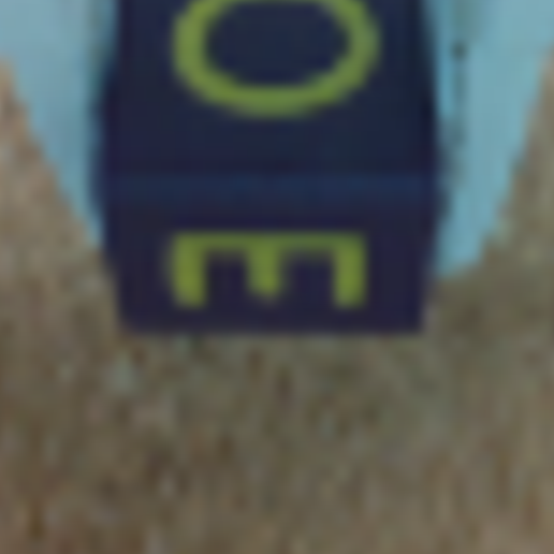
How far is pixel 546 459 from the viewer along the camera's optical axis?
0.226m

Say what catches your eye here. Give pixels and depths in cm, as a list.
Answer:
- dark purple block [298,123]: 16.4 cm

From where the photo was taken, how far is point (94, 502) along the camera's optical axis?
0.741ft

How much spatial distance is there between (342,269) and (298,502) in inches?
2.29

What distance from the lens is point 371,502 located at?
8.83 inches

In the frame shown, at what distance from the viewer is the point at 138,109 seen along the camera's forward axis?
0.165 m

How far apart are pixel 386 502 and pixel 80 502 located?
44 mm

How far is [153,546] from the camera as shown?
0.223 meters

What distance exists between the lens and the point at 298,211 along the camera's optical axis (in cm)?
16.5

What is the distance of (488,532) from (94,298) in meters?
0.069

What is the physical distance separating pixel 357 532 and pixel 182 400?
0.033 meters

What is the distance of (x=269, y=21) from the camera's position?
16.9 cm

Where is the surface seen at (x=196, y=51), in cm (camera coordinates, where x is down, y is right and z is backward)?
(-2.5, -0.9, -16.8)

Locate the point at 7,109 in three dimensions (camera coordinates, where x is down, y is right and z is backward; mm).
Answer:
(-28, -44, -252)

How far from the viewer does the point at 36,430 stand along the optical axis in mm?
230

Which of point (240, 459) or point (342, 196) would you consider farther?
point (240, 459)

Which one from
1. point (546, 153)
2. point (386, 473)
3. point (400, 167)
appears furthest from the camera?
point (546, 153)

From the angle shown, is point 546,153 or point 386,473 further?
point 546,153
